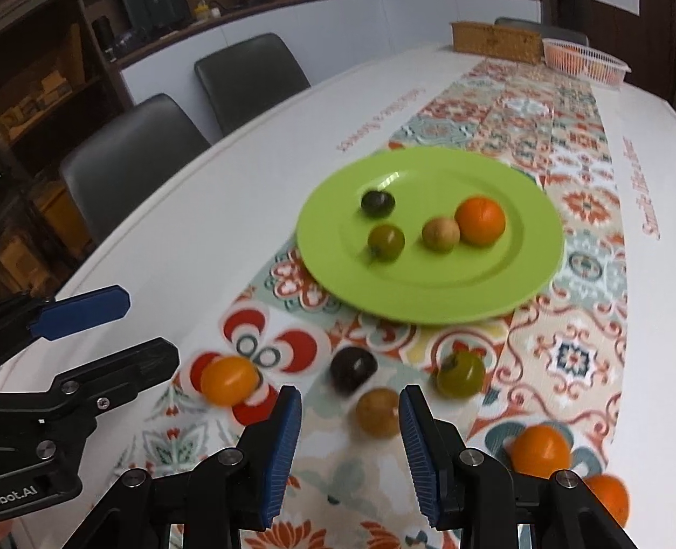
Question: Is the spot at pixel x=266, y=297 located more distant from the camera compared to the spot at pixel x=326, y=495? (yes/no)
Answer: Yes

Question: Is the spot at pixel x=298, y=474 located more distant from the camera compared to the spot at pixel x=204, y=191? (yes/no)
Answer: No

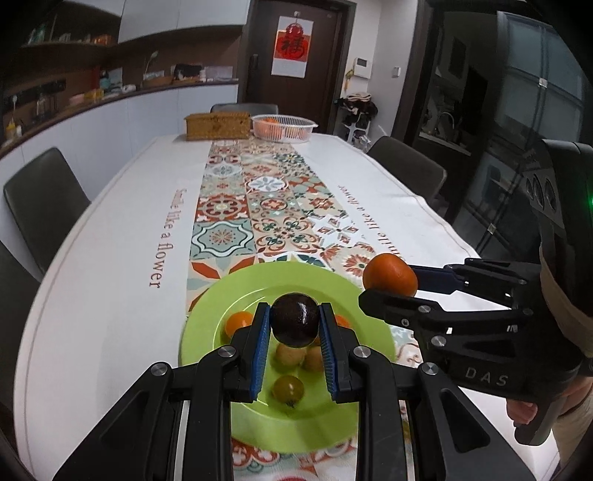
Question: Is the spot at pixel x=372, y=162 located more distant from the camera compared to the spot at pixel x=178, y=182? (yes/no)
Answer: Yes

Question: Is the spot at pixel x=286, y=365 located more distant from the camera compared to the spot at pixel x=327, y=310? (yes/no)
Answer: Yes

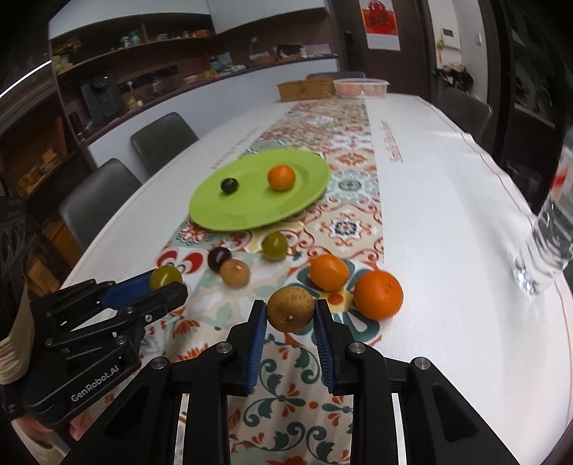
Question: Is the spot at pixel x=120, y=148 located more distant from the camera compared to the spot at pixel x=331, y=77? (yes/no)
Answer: No

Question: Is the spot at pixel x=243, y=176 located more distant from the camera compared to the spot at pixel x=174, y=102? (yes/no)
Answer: No

